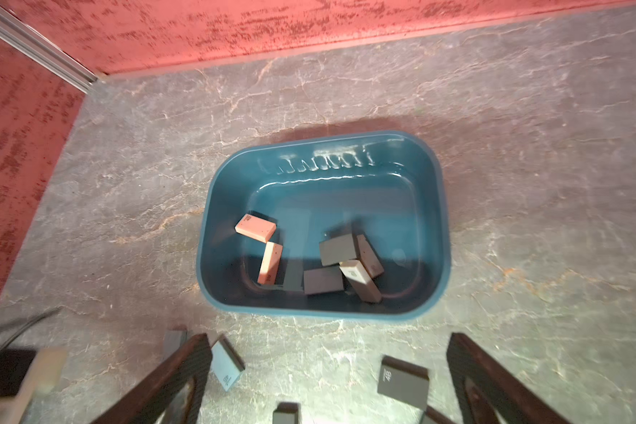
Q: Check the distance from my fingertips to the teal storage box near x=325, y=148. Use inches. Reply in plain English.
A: Roughly 8.1 inches.
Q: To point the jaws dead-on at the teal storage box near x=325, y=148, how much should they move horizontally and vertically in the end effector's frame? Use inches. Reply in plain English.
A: Move 0.2 inches left and 1.1 inches up.
